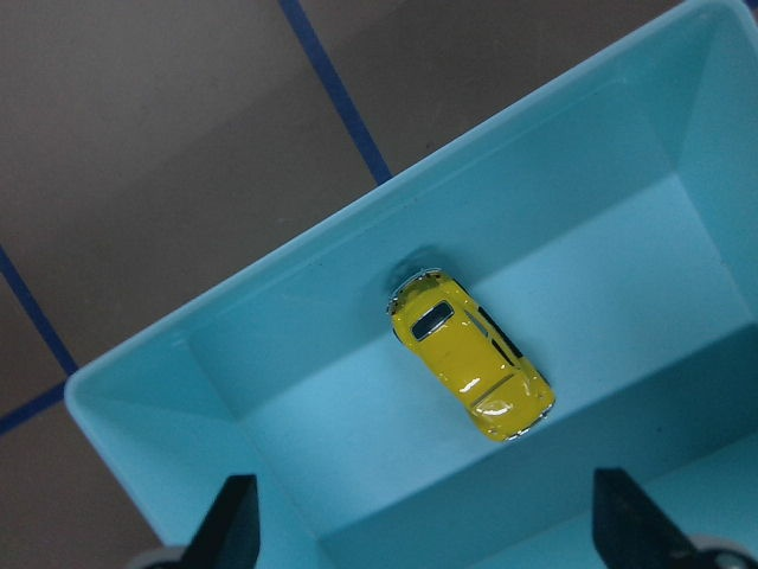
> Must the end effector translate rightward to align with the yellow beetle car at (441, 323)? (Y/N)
Y
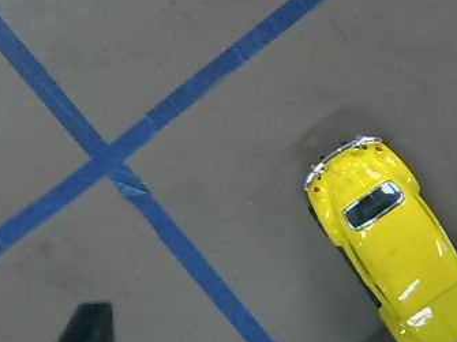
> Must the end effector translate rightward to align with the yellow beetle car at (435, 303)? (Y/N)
Y
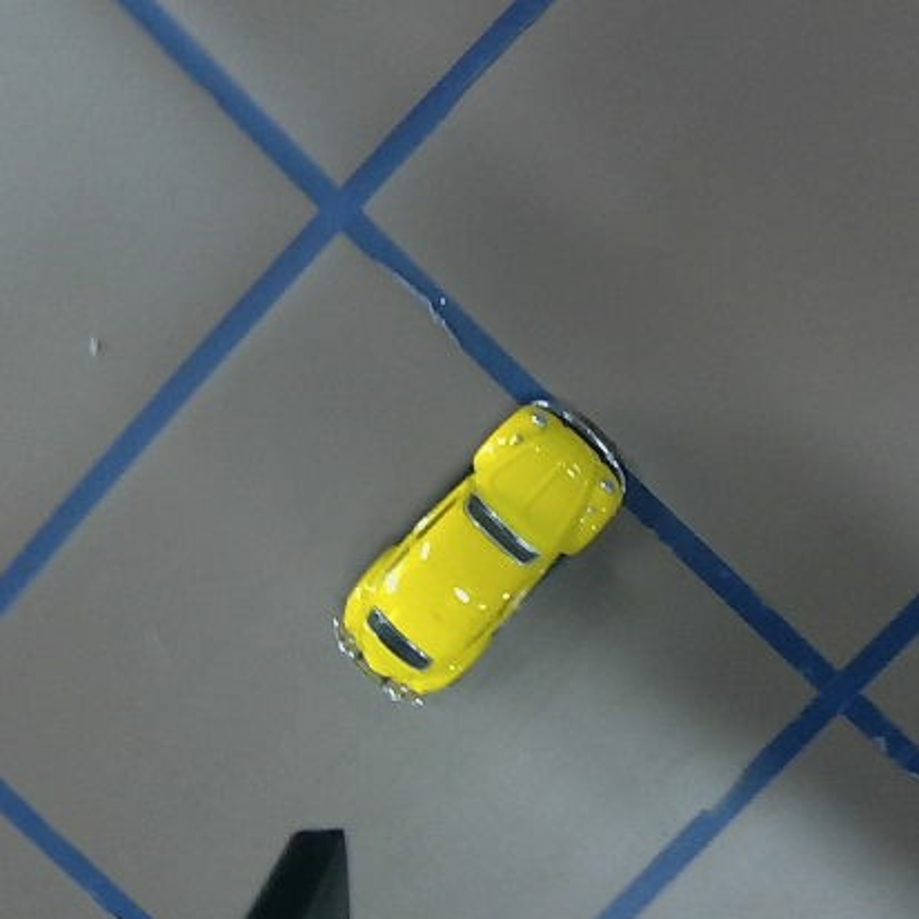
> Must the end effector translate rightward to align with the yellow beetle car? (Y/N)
N
